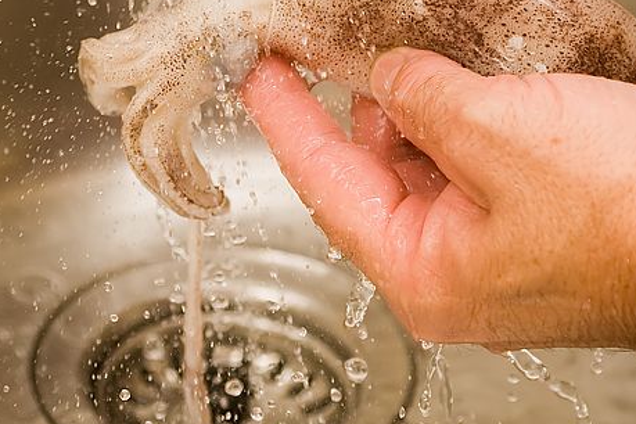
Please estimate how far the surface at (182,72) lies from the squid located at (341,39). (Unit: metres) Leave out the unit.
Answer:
0.046
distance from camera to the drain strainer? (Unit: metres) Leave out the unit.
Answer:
0.655
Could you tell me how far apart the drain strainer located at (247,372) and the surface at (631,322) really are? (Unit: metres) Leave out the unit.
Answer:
0.176
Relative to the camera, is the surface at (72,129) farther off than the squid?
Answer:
Yes.
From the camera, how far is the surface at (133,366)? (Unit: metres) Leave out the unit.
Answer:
0.662
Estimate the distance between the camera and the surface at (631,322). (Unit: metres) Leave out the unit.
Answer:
0.508
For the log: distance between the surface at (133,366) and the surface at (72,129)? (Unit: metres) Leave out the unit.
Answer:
0.105
